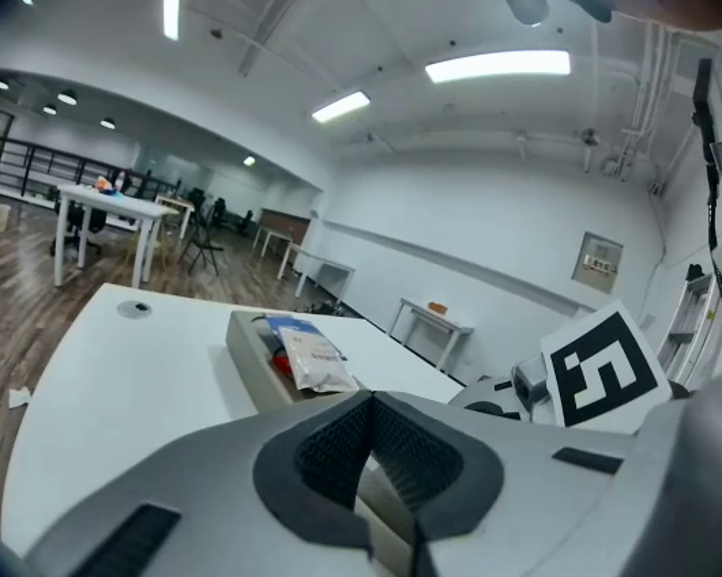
Input: For this image, determine the depth of the point at x=192, y=313. (in meters) Roughly is fine. Number only.
Output: 0.3
Input: Camera-to-point at x=497, y=255 range (meters)? Roughly is fine. Number only.
Output: 2.1
Input: Distance between the point at x=326, y=135 and the point at x=213, y=275 please
(in meters) Roughly is fine. Number only.
Output: 3.6
Input: Farther one, the point at x=243, y=377 or the point at x=228, y=261?
Output: point at x=228, y=261
Input: Who is nearer to the camera, the point at x=213, y=275 or the point at x=489, y=251?
Output: point at x=489, y=251
